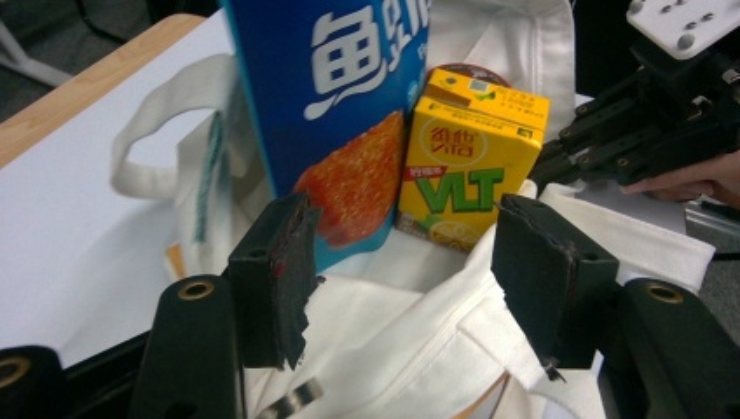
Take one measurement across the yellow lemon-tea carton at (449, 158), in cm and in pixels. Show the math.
Actual size: about 6.1 cm
Edges: (409, 147), (524, 179)
Size in the image = sqrt((524 - 409)^2 + (179 - 147)^2) = 119 px
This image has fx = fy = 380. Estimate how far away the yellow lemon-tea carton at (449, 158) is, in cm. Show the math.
Distance = focal length * actual size / size in the image = 380 * 6.1 / 119 = 19.5 cm
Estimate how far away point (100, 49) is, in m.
1.46
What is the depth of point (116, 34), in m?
1.53
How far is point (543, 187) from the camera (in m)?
0.26
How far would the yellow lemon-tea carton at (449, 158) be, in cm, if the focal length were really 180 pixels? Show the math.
Distance = focal length * actual size / size in the image = 180 * 6.1 / 119 = 9.2 cm
